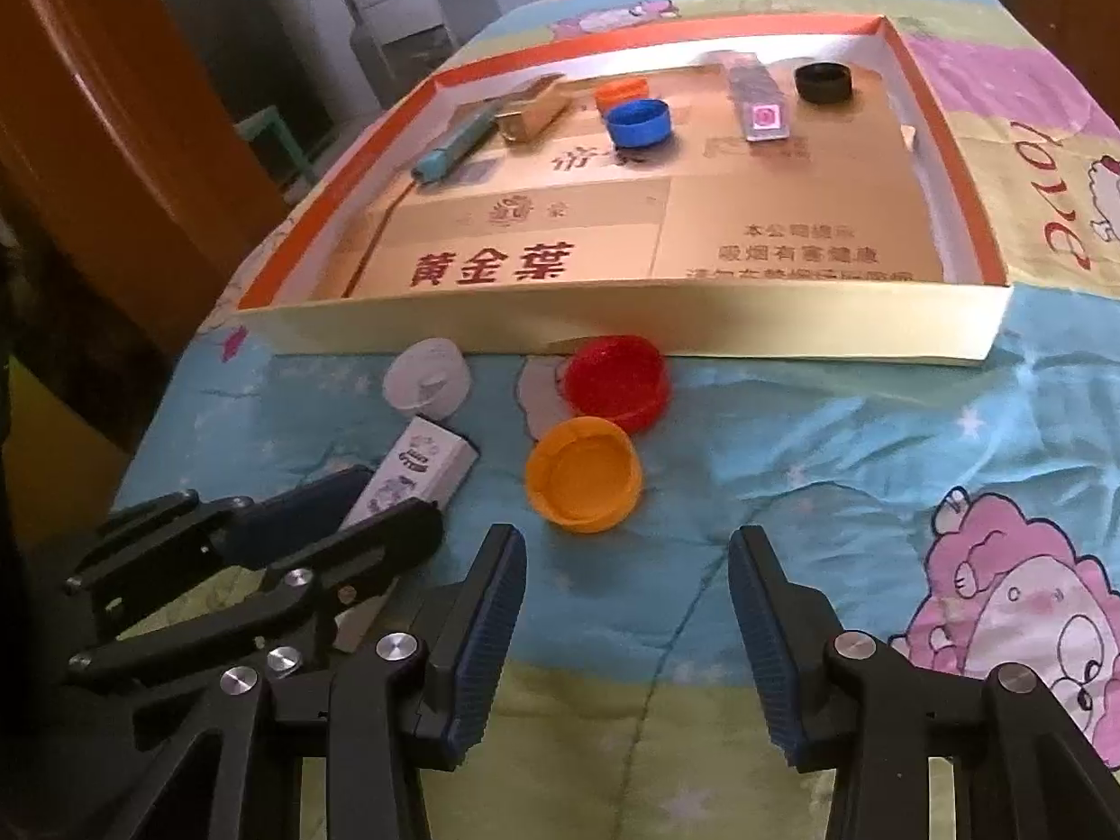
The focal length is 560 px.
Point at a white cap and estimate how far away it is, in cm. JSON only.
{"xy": [429, 378], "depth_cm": 17.8}
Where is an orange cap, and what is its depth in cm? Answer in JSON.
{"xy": [586, 474], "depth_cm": 14.6}
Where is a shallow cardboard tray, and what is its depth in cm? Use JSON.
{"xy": [642, 317], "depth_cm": 15.9}
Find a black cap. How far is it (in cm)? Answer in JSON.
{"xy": [824, 84], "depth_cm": 22.9}
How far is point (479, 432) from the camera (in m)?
0.173
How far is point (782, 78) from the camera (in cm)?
26.1
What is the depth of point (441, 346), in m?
0.185
